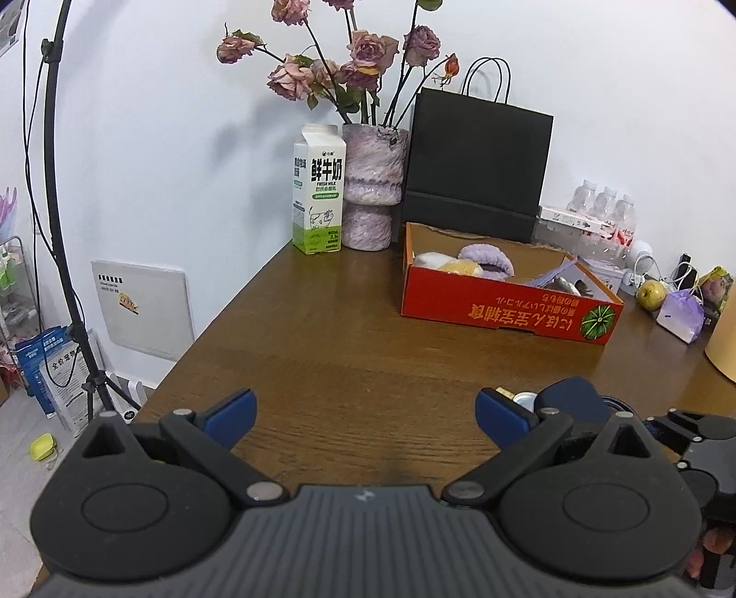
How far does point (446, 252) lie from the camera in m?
0.62

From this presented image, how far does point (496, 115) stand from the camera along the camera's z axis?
51.4cm

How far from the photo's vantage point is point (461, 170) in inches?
22.47

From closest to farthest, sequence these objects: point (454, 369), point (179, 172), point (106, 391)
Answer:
1. point (454, 369)
2. point (106, 391)
3. point (179, 172)

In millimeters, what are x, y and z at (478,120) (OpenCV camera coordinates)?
(201, -333, 526)

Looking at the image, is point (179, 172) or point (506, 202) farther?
point (179, 172)

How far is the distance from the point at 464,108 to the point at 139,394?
1.34 m

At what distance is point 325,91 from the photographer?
0.51 m

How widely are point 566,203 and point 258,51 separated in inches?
30.64

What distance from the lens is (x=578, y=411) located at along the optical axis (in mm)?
237

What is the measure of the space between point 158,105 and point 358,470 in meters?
0.93

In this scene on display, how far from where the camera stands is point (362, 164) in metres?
0.57

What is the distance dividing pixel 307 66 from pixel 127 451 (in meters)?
0.56

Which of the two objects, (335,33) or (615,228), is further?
(615,228)

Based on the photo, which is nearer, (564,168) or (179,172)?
(564,168)

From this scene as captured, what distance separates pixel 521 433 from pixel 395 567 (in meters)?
0.07

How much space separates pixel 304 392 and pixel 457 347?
0.622ft

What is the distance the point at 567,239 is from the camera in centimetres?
59.5

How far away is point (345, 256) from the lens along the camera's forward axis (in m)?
0.62

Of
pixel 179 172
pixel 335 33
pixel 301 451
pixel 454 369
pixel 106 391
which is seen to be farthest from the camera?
pixel 179 172

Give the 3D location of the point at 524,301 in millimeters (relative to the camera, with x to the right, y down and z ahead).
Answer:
(205, -6, 410)

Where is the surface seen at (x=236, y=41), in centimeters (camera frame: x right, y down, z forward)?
(-21.7, -44.4, 41.7)

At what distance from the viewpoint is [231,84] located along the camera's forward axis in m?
0.62
